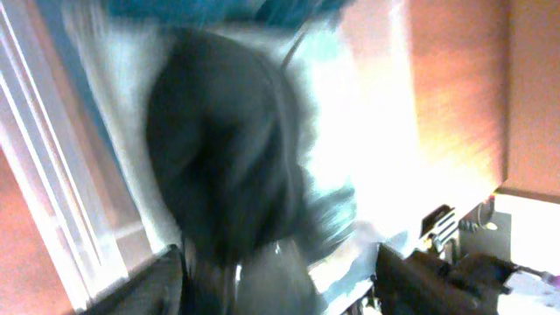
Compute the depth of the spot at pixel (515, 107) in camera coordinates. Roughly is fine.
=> 77 centimetres
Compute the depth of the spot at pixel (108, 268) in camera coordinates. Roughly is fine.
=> 24 centimetres
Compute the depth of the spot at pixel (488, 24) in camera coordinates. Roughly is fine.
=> 63 centimetres
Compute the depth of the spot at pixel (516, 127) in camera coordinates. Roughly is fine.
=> 78 centimetres
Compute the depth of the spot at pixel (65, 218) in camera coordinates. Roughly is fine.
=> 22 centimetres
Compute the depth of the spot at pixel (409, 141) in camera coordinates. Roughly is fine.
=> 50 centimetres
